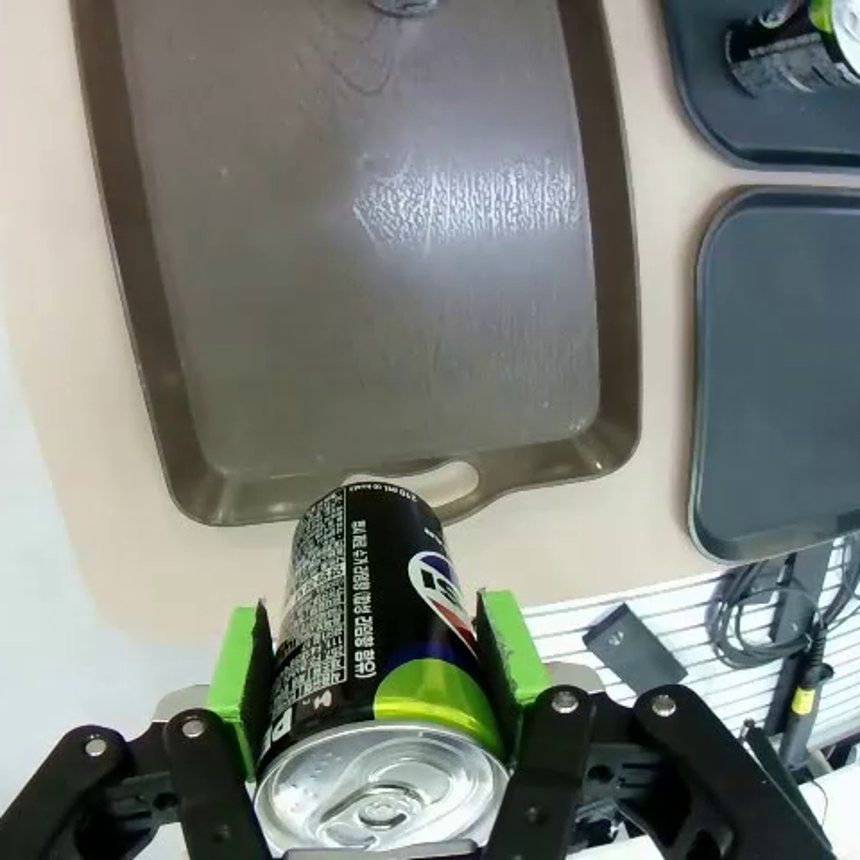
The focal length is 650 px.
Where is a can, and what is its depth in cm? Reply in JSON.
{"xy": [382, 744], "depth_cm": 9.8}
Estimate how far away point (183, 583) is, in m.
0.44
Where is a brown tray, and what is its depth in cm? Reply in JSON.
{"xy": [369, 210], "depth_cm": 33.9}
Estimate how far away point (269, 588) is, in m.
0.44
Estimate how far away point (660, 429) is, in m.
0.39
